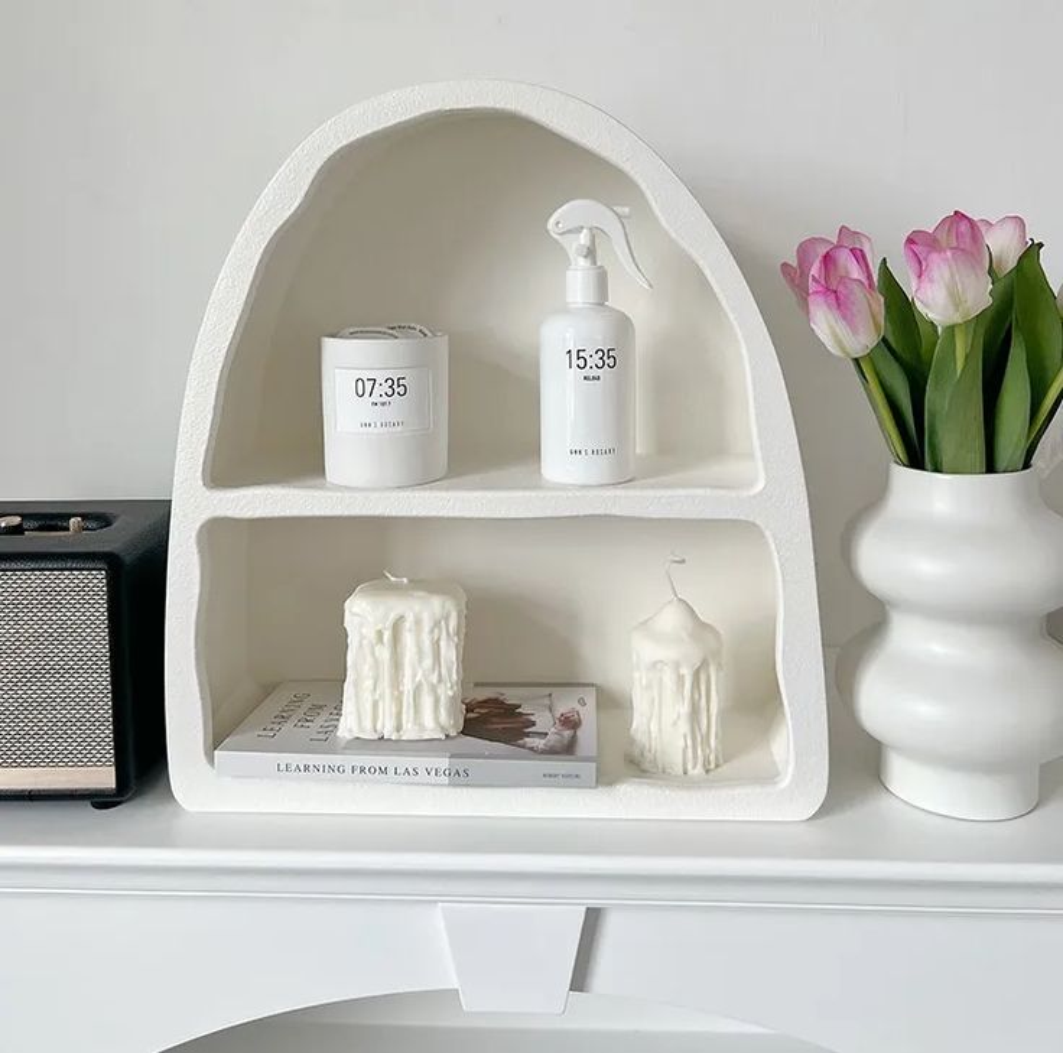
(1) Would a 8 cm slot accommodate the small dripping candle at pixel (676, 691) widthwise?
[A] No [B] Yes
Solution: B
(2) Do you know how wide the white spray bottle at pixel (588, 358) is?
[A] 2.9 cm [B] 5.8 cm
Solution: B
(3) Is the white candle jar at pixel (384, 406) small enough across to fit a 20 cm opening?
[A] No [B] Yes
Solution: B
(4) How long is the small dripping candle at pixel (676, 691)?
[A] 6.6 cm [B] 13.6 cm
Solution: B
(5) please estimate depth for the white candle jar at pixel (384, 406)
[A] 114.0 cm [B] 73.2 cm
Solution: A
